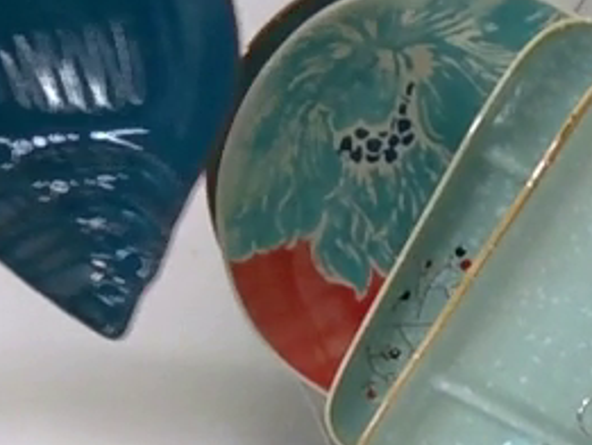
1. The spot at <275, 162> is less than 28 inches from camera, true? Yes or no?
Yes.
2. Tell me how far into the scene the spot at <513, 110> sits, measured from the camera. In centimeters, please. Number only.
35.8
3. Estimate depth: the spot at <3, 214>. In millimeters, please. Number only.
344
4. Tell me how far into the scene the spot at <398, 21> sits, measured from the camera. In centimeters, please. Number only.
41.3
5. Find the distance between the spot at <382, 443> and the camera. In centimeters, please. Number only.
33.6
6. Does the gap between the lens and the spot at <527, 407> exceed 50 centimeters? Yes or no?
No.
